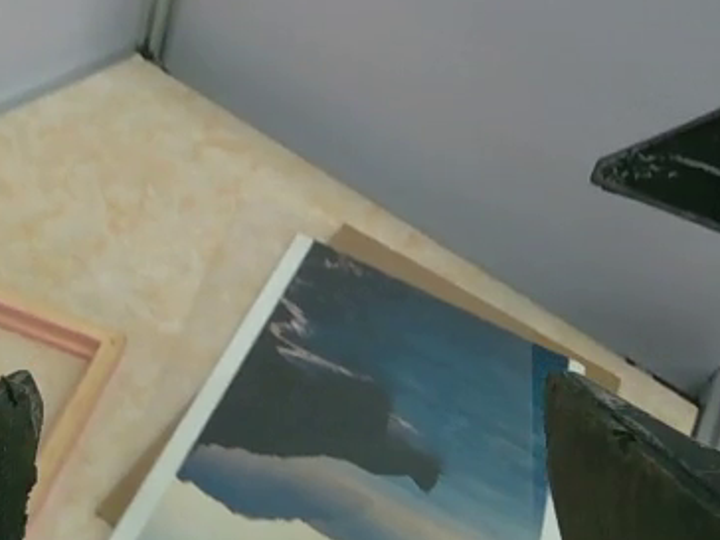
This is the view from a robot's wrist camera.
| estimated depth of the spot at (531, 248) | 36 inches |
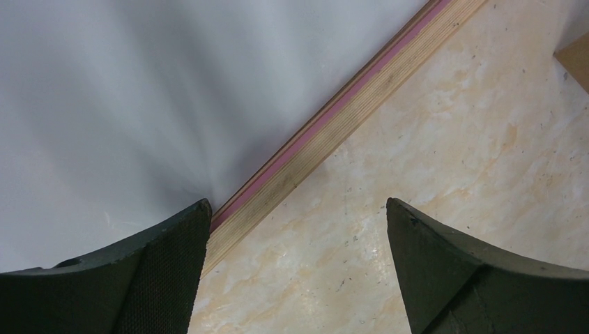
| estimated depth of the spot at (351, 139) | 7 inches |
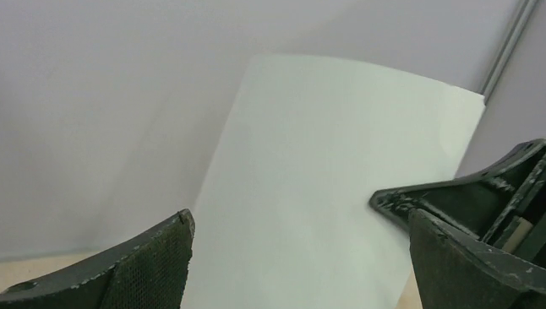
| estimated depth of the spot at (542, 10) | 30 inches |
